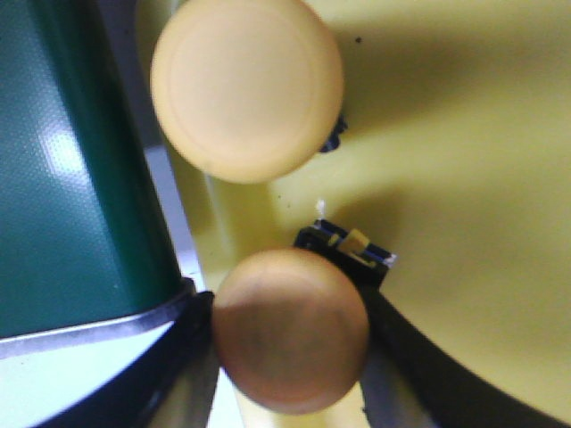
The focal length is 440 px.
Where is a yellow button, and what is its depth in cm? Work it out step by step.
Pixel: (246, 71)
Opposite edges: (152, 91), (342, 91)
Apparent size = 342 - 152 = 190 px
Physical size ≈ 3.9 cm
Distance from the camera = focal length · physical size / apparent size = 440 · 3.9 / 190 = 9.0 cm
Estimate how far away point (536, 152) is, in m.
0.152
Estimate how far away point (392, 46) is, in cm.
15.1
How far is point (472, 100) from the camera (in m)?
0.151
